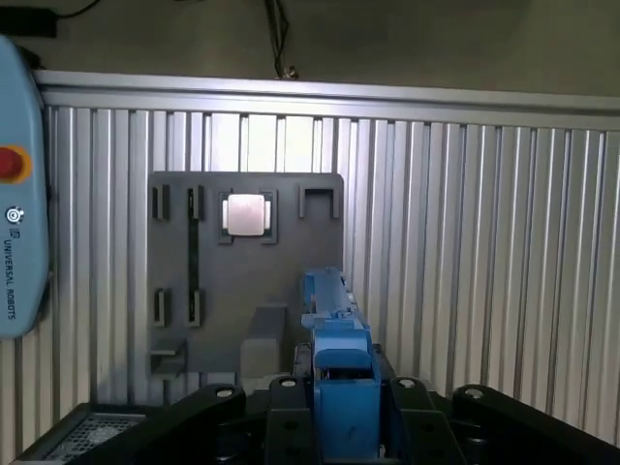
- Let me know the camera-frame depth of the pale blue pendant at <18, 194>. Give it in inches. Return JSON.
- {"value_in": 14.4}
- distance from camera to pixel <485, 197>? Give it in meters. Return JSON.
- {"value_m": 0.420}
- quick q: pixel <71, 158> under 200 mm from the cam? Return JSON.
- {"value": false}
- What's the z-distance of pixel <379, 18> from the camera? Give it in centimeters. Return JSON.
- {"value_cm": 120.4}
